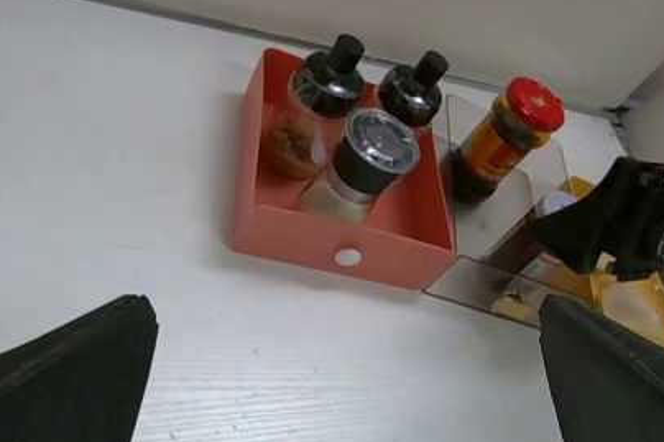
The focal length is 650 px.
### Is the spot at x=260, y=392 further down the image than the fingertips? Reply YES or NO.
YES

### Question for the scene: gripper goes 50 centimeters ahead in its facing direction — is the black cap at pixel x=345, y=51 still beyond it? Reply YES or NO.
NO

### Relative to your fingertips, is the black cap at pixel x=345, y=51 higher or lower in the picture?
higher

